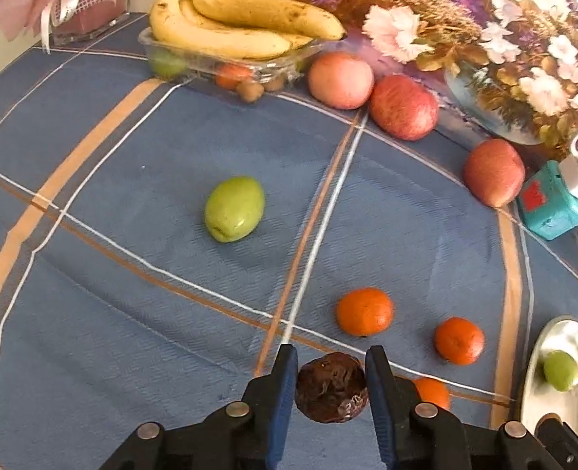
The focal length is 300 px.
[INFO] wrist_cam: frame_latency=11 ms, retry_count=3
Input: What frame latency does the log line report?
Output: The log line reports a frame latency of 11 ms.
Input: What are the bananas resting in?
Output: The bananas are in a clear container with some other fruit.
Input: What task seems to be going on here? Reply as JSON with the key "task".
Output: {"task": "picking up and sorting fruit on a table"}
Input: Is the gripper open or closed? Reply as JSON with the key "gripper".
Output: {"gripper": "partly closed, with its fingers on either side of an object"}
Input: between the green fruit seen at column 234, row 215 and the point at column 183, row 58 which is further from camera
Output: the point at column 183, row 58
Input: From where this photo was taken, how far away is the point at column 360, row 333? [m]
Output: 0.178m
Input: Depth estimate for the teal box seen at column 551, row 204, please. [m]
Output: 0.267m
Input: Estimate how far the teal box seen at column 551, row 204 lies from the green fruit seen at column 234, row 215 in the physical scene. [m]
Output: 0.369m
